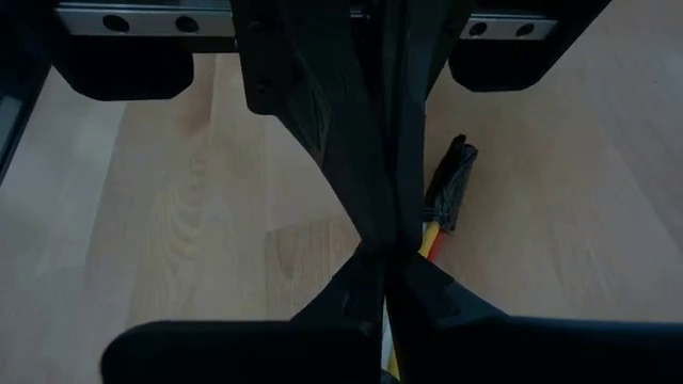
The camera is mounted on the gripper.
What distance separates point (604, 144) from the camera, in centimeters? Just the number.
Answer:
15.8
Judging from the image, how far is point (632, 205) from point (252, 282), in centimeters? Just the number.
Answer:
17.8
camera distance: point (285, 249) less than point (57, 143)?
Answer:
yes
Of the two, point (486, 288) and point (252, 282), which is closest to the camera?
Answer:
point (486, 288)
